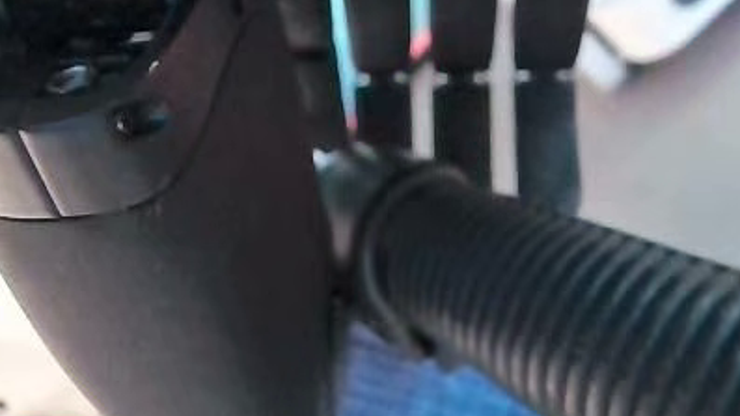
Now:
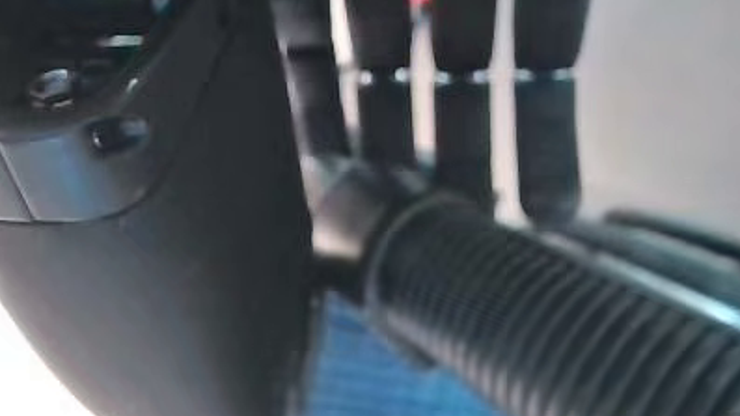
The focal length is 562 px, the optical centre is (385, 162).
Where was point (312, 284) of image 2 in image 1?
on the gripper
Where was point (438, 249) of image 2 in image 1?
on the gripper
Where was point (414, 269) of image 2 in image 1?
on the gripper
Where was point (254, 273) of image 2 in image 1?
on the gripper
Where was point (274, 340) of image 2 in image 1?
on the gripper
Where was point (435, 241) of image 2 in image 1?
on the gripper
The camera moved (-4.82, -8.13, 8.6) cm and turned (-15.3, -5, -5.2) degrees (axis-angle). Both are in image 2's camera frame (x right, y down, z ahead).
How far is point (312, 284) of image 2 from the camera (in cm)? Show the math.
In image 1: it moves with the camera, so can't triangulate
Depth ~ 8.7 cm
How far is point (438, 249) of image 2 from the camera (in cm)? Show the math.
In image 1: it moves with the camera, so can't triangulate
Depth ~ 7.6 cm
